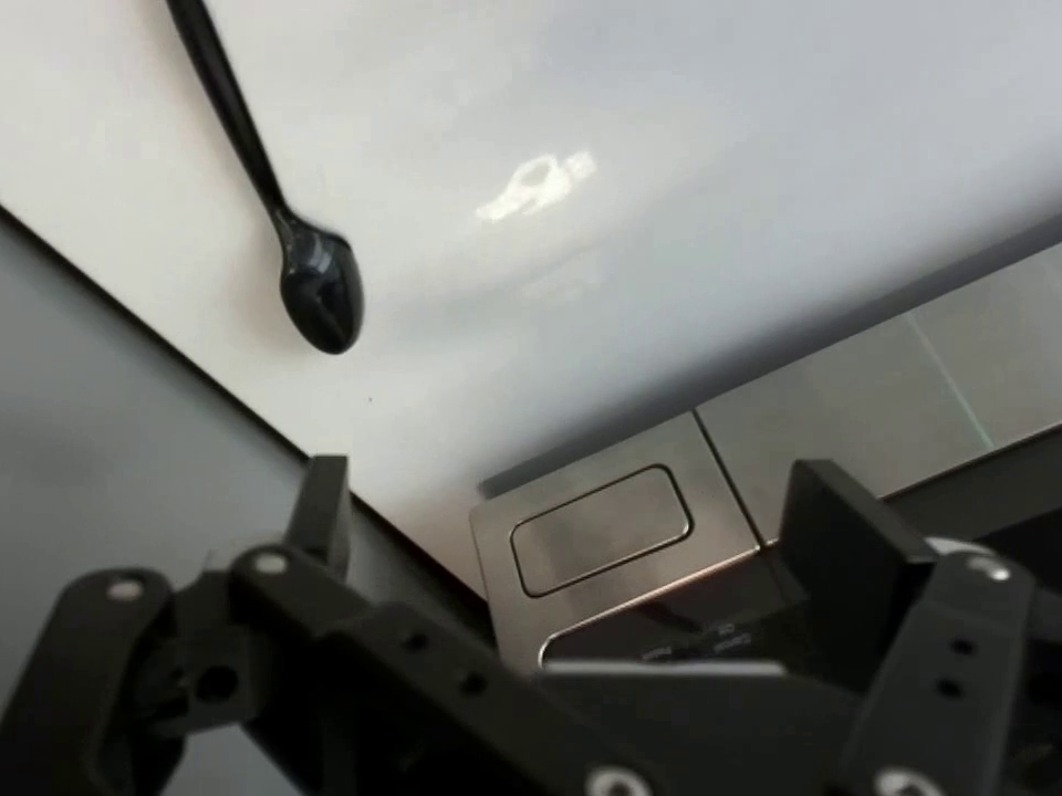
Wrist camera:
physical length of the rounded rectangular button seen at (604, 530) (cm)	6.5
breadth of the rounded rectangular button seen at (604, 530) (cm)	3.1
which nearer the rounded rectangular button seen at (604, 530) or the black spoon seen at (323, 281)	black spoon
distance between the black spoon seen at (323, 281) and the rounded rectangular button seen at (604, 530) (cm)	13.8
